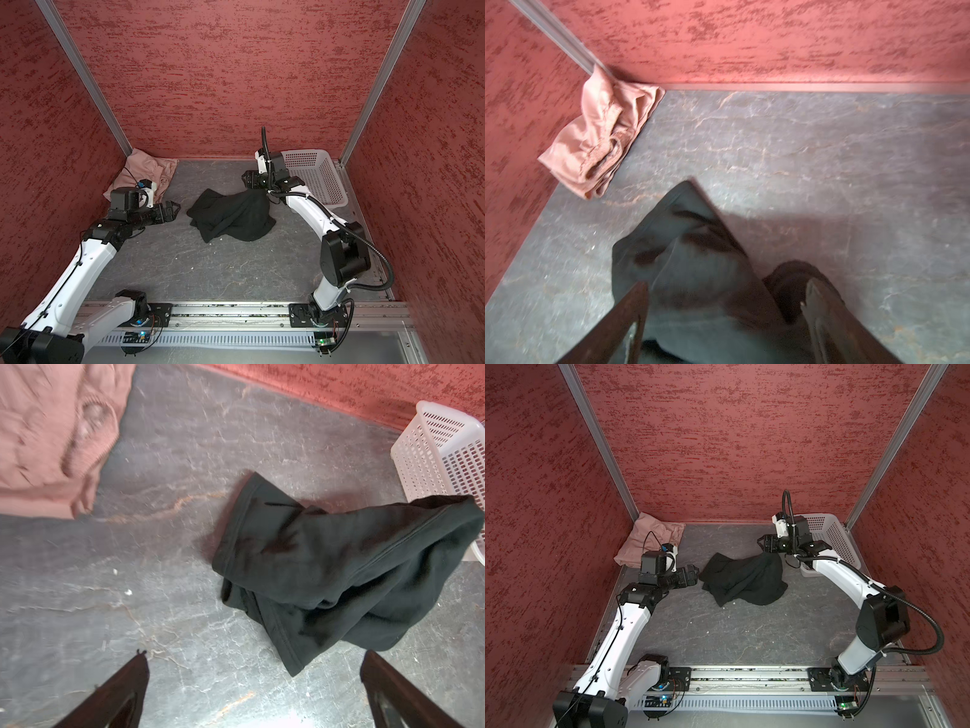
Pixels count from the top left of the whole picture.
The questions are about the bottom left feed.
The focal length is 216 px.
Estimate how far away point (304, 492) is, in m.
0.413
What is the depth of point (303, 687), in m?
0.305
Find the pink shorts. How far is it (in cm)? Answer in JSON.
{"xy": [17, 434], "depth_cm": 23.0}
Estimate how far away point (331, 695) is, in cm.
31.5
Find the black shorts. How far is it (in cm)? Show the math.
Pixel: (333, 563)
Edge pixels: (212, 568), (440, 592)
Span in pixels = √((440 − 212)² + (592 − 568)²) = 229 px
Real span ≈ 32.5 cm
Distance from the camera = focal length × real span ÷ span in pixels = 216 × 32.5 ÷ 229 = 30.7 cm
